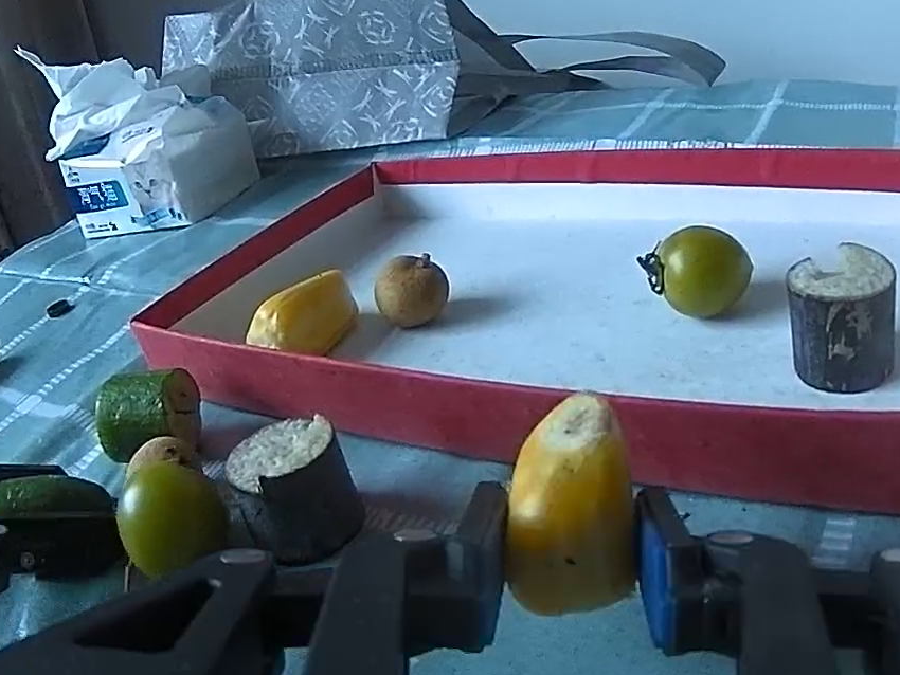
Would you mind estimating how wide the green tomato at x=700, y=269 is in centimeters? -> 3.3 centimeters
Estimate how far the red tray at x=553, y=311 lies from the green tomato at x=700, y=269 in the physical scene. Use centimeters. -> 6.6 centimeters
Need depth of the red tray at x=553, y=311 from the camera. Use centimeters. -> 31.5 centimeters
